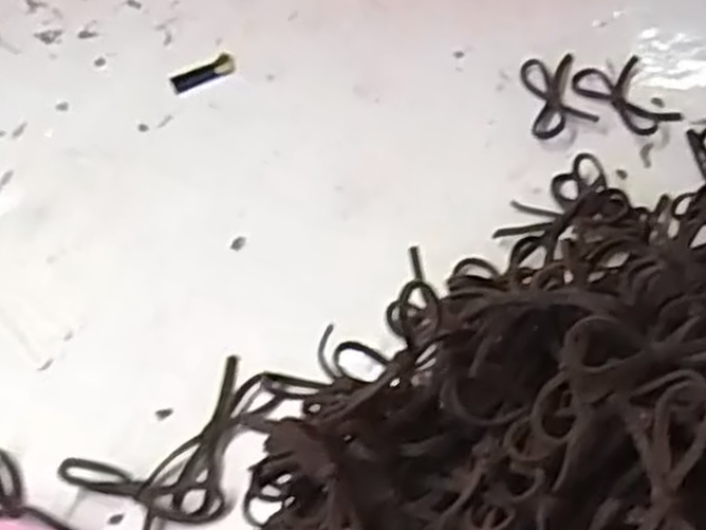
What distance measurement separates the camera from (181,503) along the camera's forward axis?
0.377 metres

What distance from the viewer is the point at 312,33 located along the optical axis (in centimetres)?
57.5

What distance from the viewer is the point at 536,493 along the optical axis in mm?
272

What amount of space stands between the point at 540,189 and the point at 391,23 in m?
0.183

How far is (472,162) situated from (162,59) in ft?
0.786

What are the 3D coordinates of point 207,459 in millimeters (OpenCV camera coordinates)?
(-59, 84, 383)

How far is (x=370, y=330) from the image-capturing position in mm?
406

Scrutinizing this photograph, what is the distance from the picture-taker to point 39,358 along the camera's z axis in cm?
45.5

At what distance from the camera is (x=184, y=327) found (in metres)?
0.447

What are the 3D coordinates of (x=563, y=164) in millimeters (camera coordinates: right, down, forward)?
(115, -54, 441)

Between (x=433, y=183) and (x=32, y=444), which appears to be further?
(x=433, y=183)

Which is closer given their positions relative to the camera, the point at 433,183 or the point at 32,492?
the point at 32,492

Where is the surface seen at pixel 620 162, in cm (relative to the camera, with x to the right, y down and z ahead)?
(14.6, -5.6, 43.7)

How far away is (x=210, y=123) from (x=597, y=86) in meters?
0.234

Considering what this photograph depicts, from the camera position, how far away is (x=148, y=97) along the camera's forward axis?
566mm

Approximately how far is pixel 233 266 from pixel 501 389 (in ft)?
0.650

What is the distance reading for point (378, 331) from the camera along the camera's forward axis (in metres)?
0.404

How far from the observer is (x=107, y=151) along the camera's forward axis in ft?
1.790

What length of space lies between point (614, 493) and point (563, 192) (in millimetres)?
197

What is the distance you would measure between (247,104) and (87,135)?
9.9 centimetres
